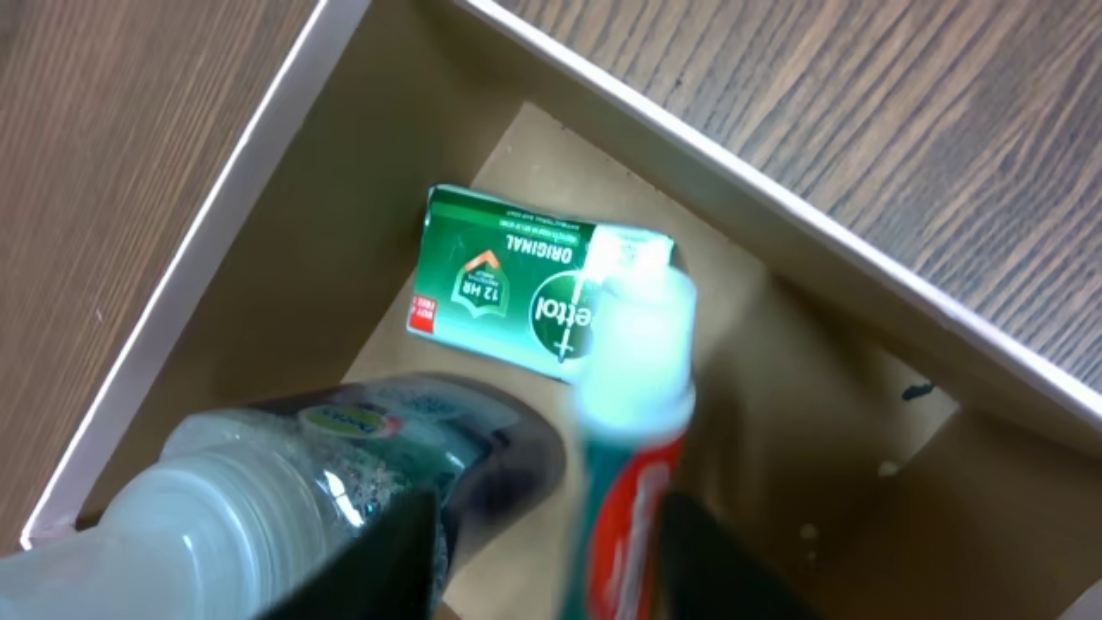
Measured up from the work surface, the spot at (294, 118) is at 9.5 centimetres.
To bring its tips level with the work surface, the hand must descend 11.4 centimetres.
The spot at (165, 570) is 13.5 centimetres above the work surface.
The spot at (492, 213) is 2.7 centimetres above the work surface.
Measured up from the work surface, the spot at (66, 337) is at 0.0 centimetres.
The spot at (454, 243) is 2.9 centimetres above the work surface.
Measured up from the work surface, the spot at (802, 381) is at 0.0 centimetres.
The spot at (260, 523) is 12.2 centimetres above the work surface.
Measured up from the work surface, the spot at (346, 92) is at 8.7 centimetres.
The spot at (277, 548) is 12.1 centimetres above the work surface.
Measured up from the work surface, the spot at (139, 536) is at 13.4 centimetres.
